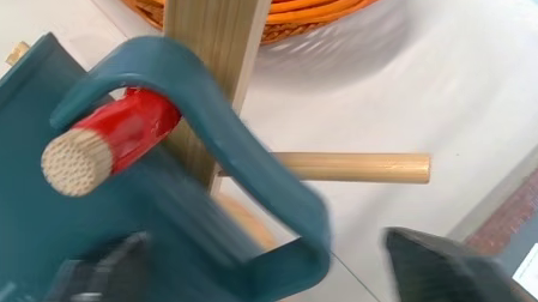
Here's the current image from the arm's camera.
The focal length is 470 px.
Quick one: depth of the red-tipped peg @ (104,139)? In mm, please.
80 millimetres
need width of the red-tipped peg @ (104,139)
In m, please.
0.011 metres
